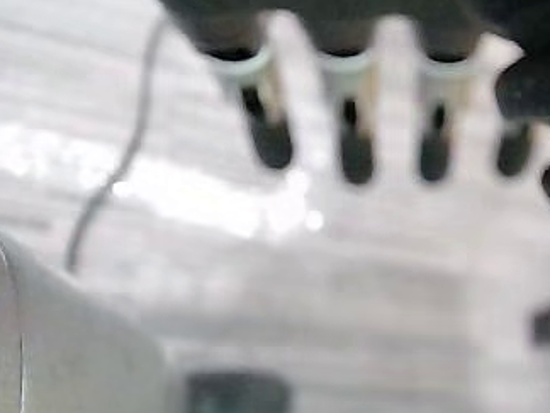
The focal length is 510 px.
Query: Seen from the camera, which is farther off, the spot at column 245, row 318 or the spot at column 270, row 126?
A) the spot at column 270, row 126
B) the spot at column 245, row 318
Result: B)
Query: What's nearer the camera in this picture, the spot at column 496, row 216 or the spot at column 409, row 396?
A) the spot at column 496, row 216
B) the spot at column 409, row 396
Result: B)
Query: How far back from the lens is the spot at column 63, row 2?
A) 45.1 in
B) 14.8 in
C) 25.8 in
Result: C)
